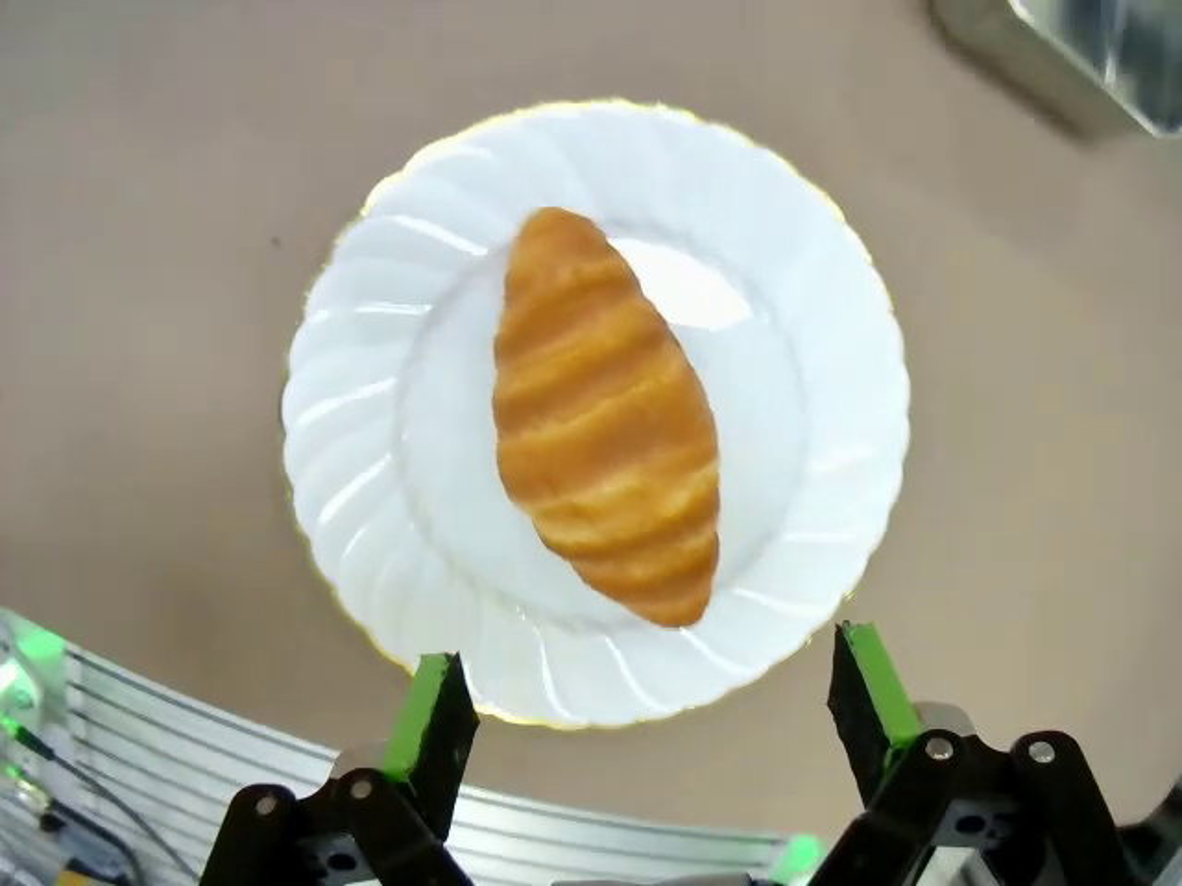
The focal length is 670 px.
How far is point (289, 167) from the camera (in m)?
0.199
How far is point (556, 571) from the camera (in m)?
0.240
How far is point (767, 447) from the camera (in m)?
0.237
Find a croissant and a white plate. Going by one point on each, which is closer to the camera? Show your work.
Croissant: at (601, 410), depth ≈ 19.1 cm
White plate: at (748, 259), depth ≈ 21.7 cm
Comparison: 19.1 < 21.7
Closer to the camera: croissant
